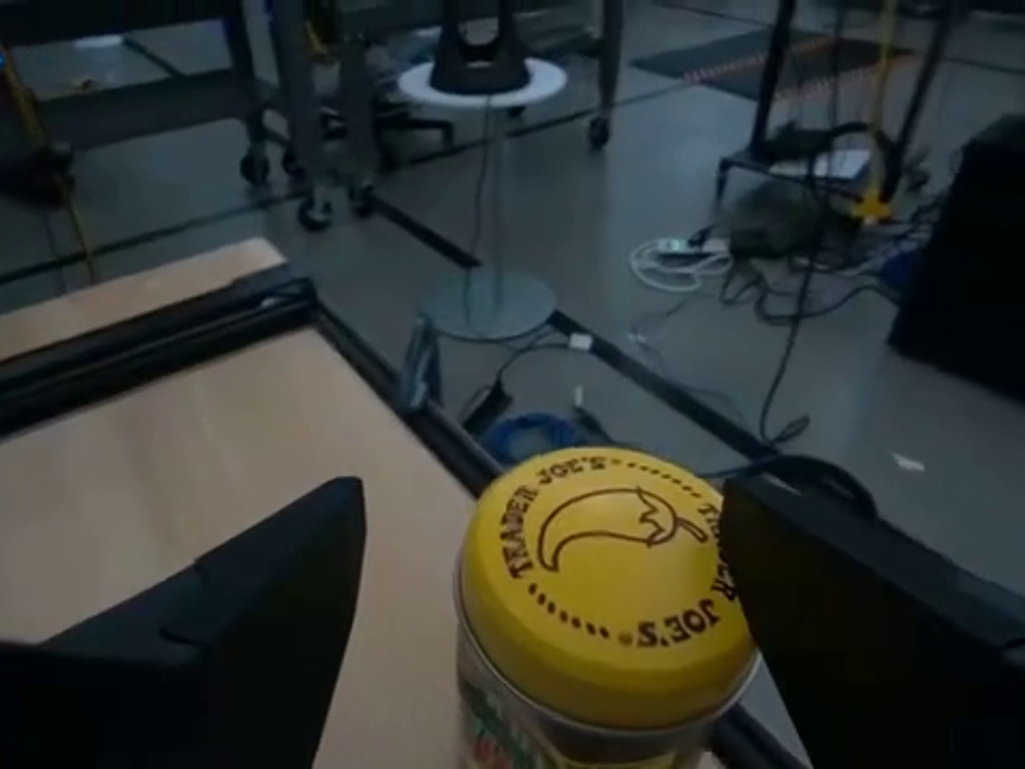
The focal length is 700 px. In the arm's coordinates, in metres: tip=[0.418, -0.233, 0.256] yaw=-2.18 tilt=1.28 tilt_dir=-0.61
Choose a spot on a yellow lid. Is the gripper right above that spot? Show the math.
Yellow lid: pixel (601, 560)
Where the gripper would land: (544, 542)
Error right in the image: about 0.008 m
Error up in the image: about -0.003 m
Image right, in the arm's axes = (cos(yaw), sin(yaw)) = (cos(-2.18), sin(-2.18)) = (-0.572, -0.820)
Image up, in the arm's axes = (-sin(yaw), cos(yaw)) = (0.820, -0.572)
Move = error right * image right + error up * image up = 0.008 * (-0.572, -0.820) + (-0.003) * (0.820, -0.572) = (-0.007, -0.005) m
Goal = tip + move = (0.418, -0.233) + (-0.007, -0.005) = (0.411, -0.238) m
Length of the move = sqrt((-0.007)^2 + (-0.005)^2) = 0.009 m
Lined up (within 0.02 m)? 0.009 < 0.02, so yes
